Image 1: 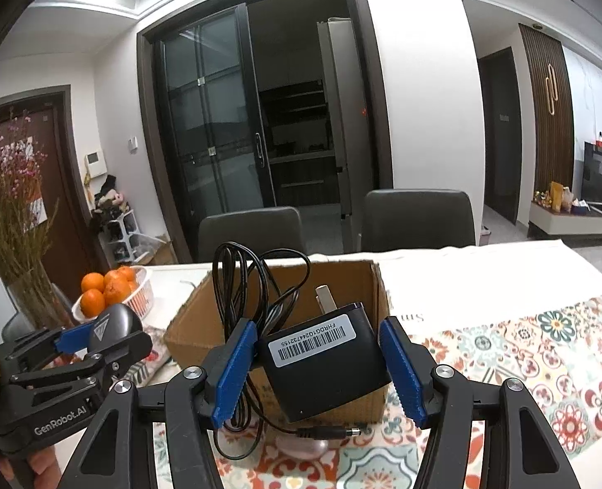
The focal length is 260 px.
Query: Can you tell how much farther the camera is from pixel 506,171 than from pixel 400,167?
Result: 1008 mm
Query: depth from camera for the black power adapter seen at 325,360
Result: 94 mm
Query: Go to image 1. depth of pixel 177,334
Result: 252 mm
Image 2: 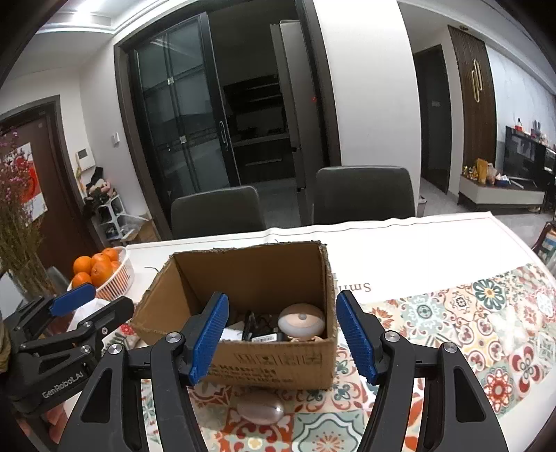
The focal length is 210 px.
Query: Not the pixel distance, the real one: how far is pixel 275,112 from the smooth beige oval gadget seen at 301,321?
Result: 3265 mm
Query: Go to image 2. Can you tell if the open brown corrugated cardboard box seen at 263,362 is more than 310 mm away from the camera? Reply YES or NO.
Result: NO
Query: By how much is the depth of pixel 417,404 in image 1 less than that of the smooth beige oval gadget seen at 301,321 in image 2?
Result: 226 mm
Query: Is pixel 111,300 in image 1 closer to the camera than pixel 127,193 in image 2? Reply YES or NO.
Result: YES
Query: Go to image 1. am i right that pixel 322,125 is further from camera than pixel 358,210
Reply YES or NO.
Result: YES
